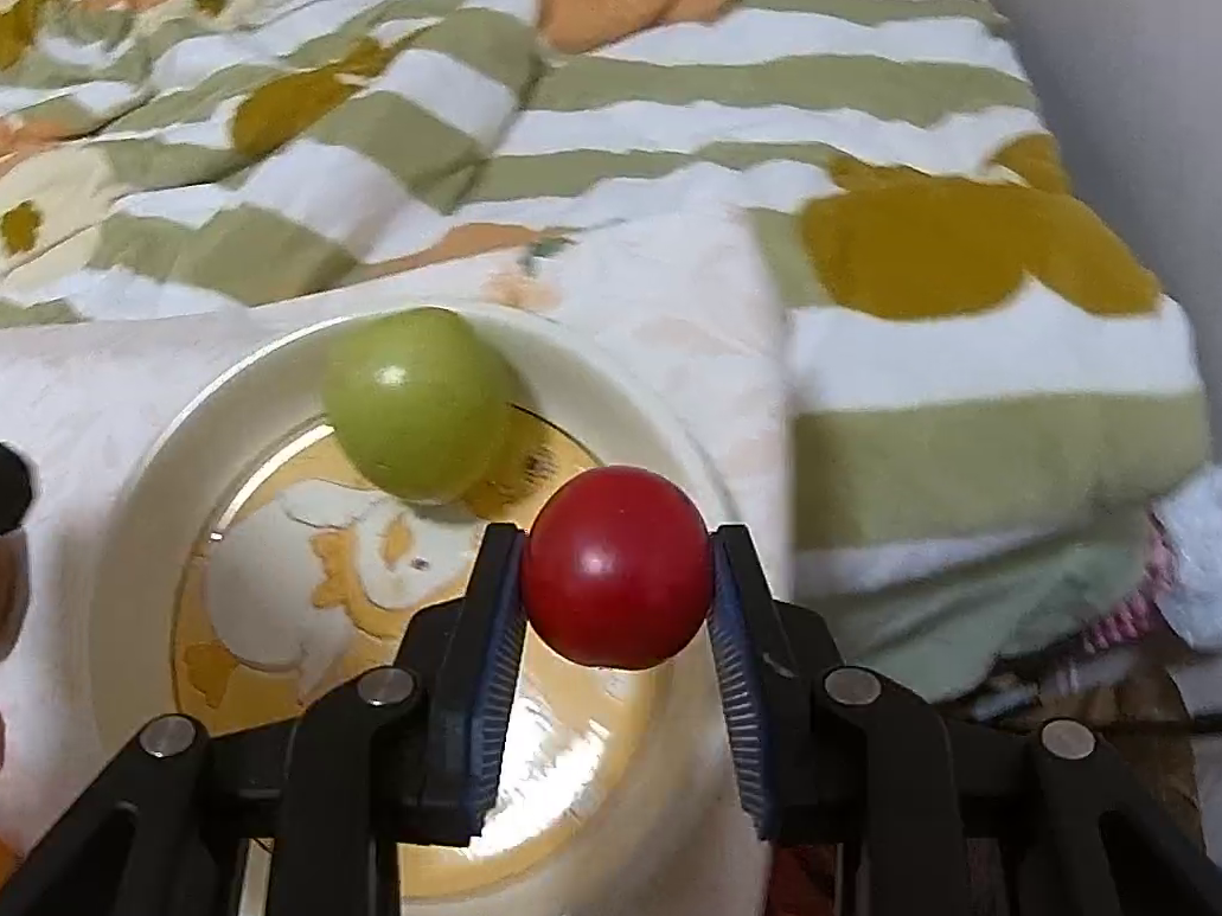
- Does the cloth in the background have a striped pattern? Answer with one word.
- Yes
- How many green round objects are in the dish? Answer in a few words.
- One green object
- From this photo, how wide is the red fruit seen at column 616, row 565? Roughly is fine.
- About 3 cm.
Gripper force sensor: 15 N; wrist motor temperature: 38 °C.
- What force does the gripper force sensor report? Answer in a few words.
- 15 N
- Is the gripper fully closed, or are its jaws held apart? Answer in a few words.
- Held apart, partly open
